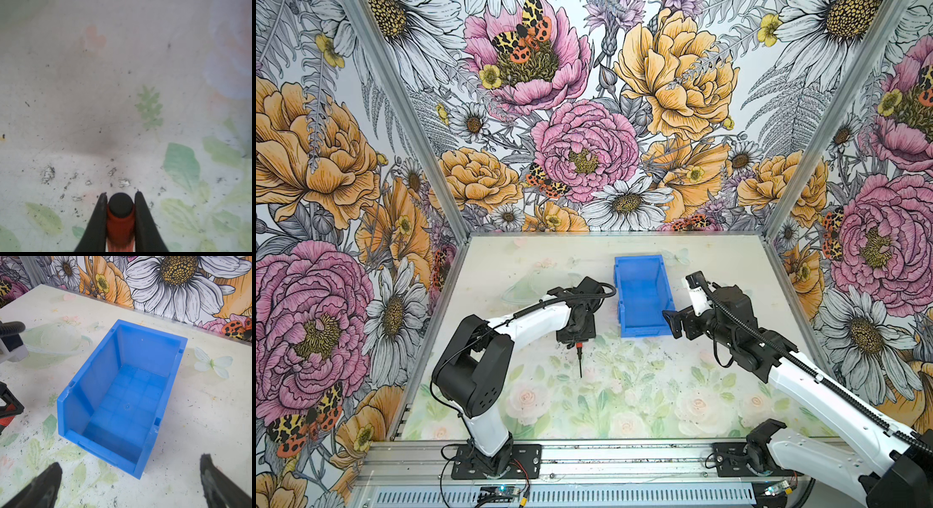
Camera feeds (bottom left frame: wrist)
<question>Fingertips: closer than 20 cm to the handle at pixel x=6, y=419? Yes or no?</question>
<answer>no</answer>
